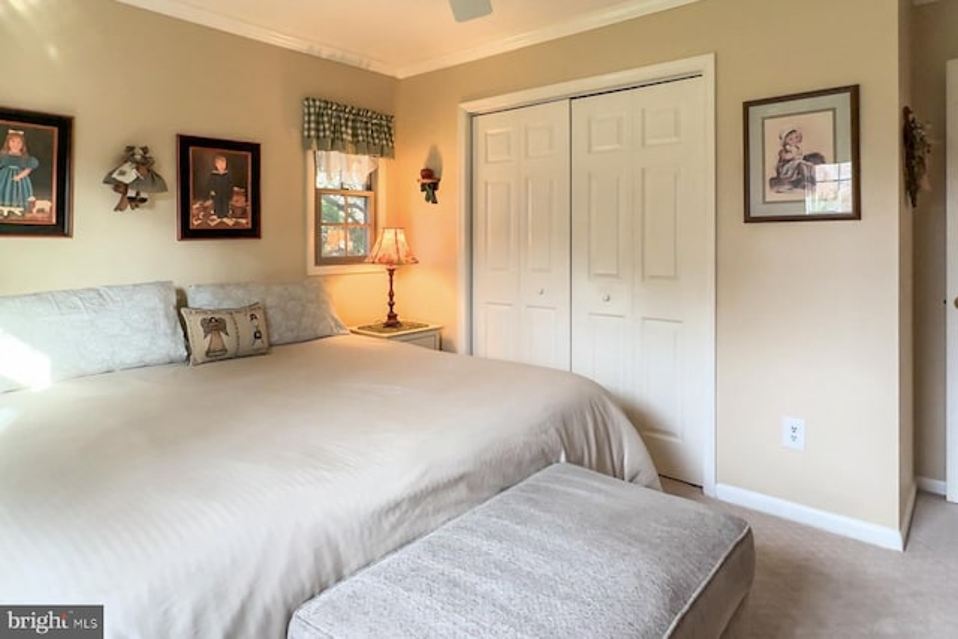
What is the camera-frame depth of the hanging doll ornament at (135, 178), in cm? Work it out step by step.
Edges: (123, 150), (148, 202)
Physical size parallel to the image plane ≈ 27.0 cm
Size in pixels = √((148 − 123)² + (202 − 150)²) = 58 px
Focal length ≈ 620 px
Distance = focal length × physical size ÷ size in pixels = 620 × 27.0 ÷ 58 = 288.6 cm
